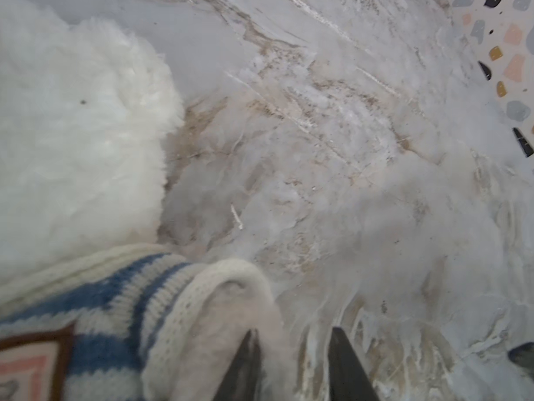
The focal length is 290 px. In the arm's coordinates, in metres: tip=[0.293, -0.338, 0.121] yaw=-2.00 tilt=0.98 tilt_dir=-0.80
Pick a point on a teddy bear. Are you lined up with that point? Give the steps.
Teddy bear: at (34, 290)
Spot straight below the gripper: (291, 352)
Error right in the picture ≈ -0.080 m
Error up in the picture ≈ 0.018 m
Picture right, in the arm's axes = (cos(yaw), sin(yaw)) = (cos(-2.00), sin(-2.00)) = (-0.416, -0.909)
Picture up, in the arm's axes = (-sin(yaw), cos(yaw)) = (0.909, -0.416)
Move = error right × picture right + error up × picture up = -0.080 × (-0.416, -0.909) + 0.018 × (0.909, -0.416) = (0.050, 0.065) m
Target = tip + move = (0.293, -0.338) + (0.050, 0.065) = (0.343, -0.273) m
Distance to move = √(0.050² + 0.065²) = 0.082 m
Lined up (within 0.02 m)? 0.082 ≥ 0.02, so no
